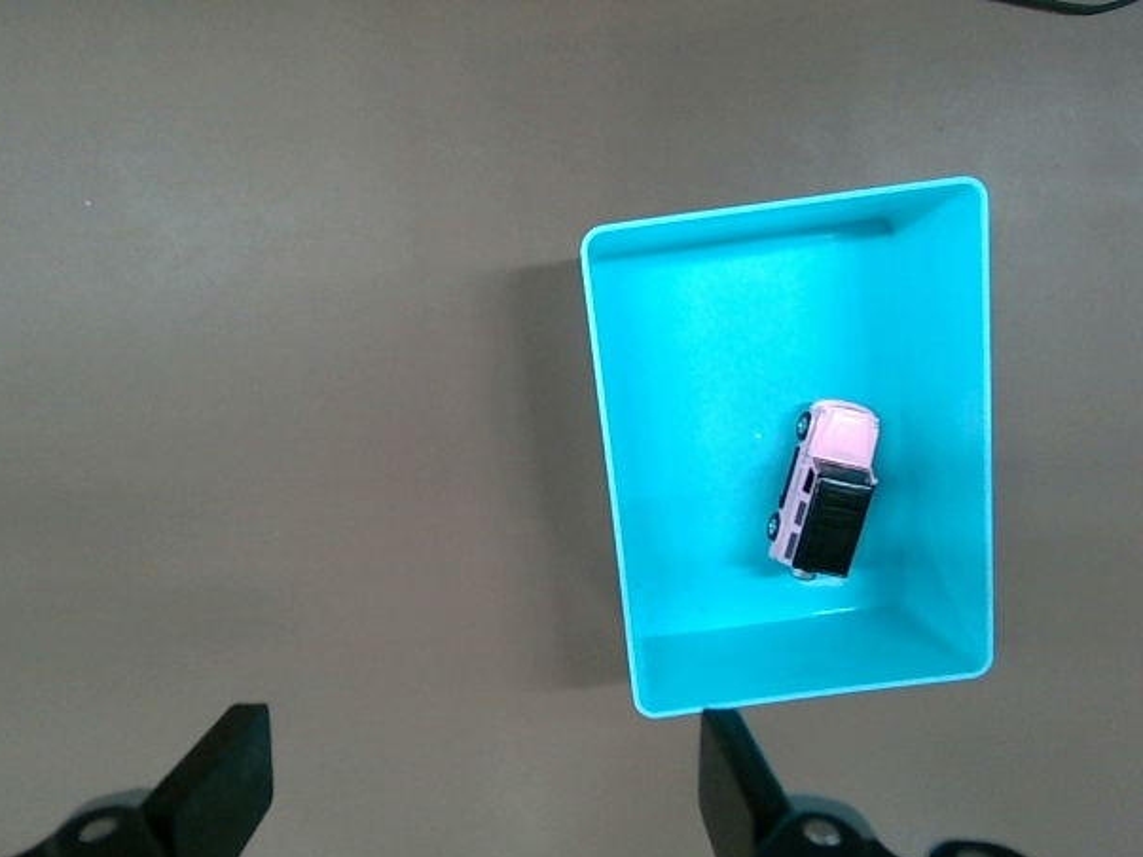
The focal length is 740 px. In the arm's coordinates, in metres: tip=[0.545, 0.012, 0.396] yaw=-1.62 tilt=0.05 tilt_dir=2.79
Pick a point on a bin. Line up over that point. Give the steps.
Bin: at (689, 435)
Where the gripper would land: (528, 449)
Offset right in the image ≈ 0.121 m
Offset up in the image ≈ 0.008 m
Image right, in the arm's axes = (cos(yaw), sin(yaw)) = (cos(-1.62), sin(-1.62)) = (-0.049, -0.999)
Image up, in the arm's axes = (-sin(yaw), cos(yaw)) = (0.999, -0.049)
Move = offset right × image right + offset up × image up = 0.121 × (-0.049, -0.999) + 0.008 × (0.999, -0.049) = (0.002, -0.121) m
New position = tip + move = (0.545, 0.012) + (0.002, -0.121) = (0.547, -0.109) m
Length of the move = √(0.002² + (-0.121)²) = 0.121 m
Already lined up (within 0.02 m)? 0.121 ≥ 0.02, so no
